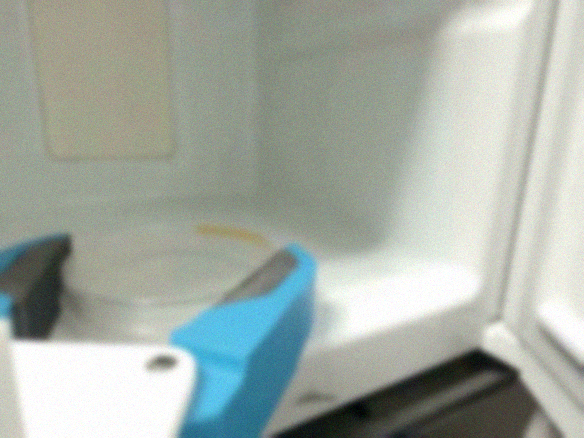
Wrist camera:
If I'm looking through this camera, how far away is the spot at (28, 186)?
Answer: Approximately 29.6 centimetres.
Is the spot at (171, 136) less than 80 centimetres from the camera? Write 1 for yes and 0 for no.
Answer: 1
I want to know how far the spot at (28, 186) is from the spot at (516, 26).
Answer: Approximately 31.2 centimetres.
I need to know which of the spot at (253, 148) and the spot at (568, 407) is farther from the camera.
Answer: The spot at (253, 148).
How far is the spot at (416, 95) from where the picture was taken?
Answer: Approximately 21.7 centimetres.
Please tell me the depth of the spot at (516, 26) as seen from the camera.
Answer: Approximately 17.1 centimetres.
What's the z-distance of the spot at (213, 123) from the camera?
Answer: Approximately 34.7 centimetres.
